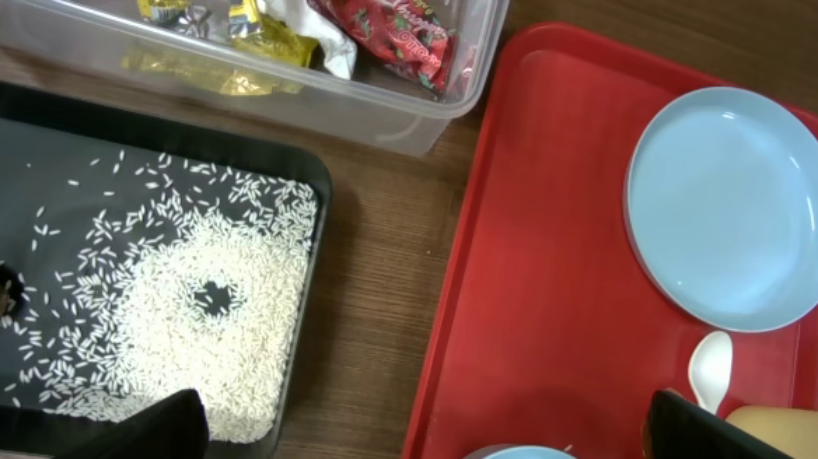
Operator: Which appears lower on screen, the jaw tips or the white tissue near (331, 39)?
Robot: the jaw tips
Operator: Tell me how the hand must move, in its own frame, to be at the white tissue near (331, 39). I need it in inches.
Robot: left 2.5 in; up 2.7 in; forward 9.8 in
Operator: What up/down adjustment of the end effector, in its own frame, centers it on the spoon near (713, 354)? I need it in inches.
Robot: down 5.3 in
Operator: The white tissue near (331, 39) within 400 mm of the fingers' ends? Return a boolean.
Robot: true
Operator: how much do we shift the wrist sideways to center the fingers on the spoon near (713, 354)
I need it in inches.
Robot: right 8.1 in
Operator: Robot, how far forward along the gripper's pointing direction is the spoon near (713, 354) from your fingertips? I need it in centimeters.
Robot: 18.9 cm
